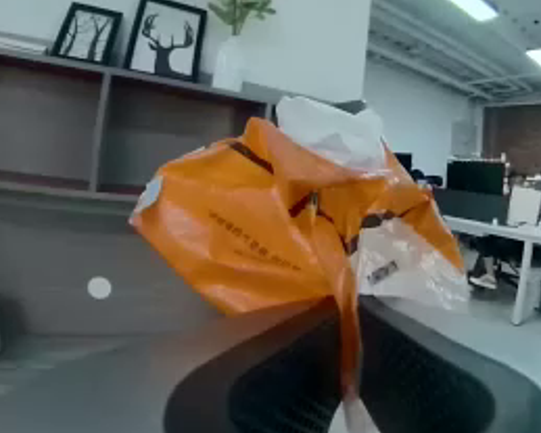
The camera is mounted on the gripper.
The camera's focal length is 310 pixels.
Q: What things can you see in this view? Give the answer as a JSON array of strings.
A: ["orange plastic bag", "clear plastic", "framed pictures", "white vase with green plant", "shelf", "white desk", "monitor", "ceiling lights"]
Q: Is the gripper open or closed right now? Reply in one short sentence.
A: The gripper looks closed on the bag.
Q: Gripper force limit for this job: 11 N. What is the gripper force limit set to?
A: 11 N
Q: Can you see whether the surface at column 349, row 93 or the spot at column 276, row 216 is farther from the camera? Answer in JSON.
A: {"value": "surface at column 349, row 93"}
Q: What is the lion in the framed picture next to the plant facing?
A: It's a deer with antlers, not a lion.
